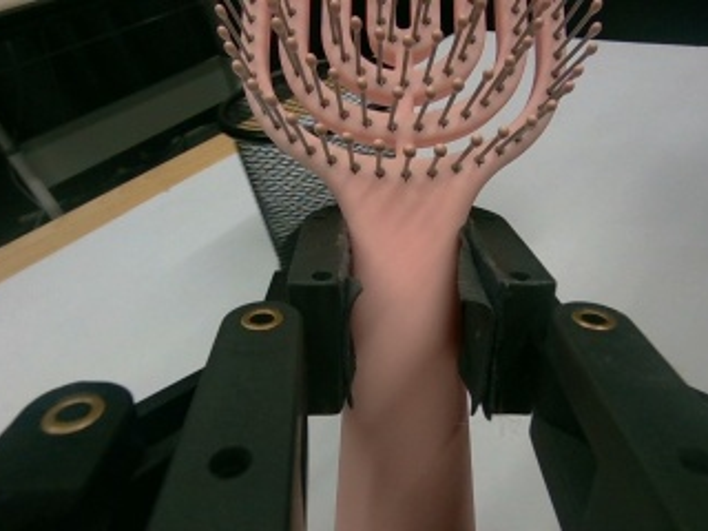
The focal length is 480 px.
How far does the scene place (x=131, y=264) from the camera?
1.065ft

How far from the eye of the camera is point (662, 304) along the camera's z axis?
0.217m

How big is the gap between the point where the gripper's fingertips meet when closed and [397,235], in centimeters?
2.6

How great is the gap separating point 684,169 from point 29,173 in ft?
5.321

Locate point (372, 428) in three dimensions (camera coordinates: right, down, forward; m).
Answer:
(0.004, 0.030, 0.089)

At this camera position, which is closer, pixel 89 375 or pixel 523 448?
pixel 523 448

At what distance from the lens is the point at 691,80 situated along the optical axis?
0.381 metres

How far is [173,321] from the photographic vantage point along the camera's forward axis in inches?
10.72

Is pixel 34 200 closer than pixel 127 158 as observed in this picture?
Yes

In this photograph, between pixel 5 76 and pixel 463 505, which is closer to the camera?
pixel 463 505

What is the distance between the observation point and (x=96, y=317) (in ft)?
0.949

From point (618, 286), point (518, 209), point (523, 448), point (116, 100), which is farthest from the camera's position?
point (116, 100)

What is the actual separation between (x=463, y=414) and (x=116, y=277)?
289 millimetres

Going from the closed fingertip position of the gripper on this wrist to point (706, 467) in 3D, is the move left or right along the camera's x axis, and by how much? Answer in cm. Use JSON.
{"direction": "right", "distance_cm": 2.1}

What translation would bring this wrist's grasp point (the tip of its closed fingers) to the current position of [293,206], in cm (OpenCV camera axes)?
(-4.3, -3.0, 12.3)

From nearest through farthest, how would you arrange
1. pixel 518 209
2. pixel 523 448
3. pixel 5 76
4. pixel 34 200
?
pixel 523 448 < pixel 518 209 < pixel 5 76 < pixel 34 200

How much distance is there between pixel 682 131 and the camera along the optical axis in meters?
0.324

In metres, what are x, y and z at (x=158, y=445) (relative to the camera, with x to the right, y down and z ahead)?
(-0.026, 0.024, 0.065)

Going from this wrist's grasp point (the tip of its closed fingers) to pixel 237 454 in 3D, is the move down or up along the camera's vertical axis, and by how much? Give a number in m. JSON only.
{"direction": "down", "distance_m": 0.018}

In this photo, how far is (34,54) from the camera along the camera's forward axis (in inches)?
55.64

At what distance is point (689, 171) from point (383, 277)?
0.292 meters

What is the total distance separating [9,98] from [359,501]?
1.692m

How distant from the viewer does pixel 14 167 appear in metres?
1.388

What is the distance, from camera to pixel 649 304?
21.9 centimetres

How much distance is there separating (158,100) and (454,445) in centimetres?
180.8

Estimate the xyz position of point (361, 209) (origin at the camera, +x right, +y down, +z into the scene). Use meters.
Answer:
(0.002, -0.010, 0.089)
